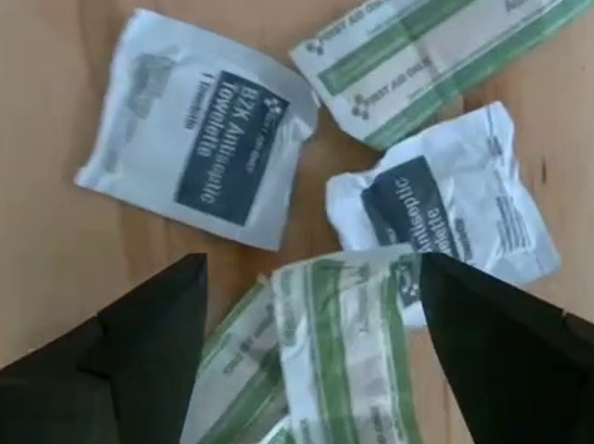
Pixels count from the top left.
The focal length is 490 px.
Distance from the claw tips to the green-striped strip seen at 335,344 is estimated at 0.03 m.
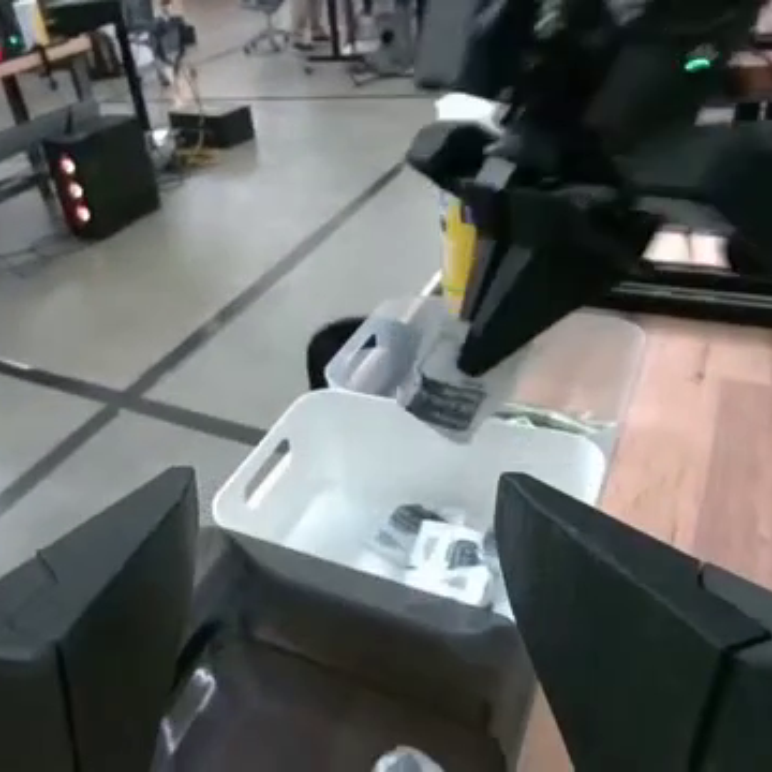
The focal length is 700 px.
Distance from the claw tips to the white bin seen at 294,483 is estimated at 0.36 m.
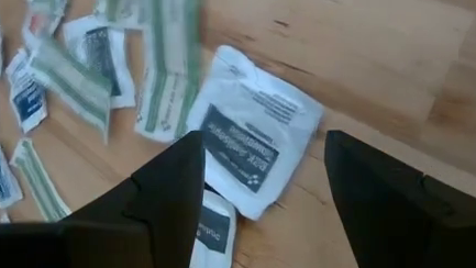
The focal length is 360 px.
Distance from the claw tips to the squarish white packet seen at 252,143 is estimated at 0.03 m.
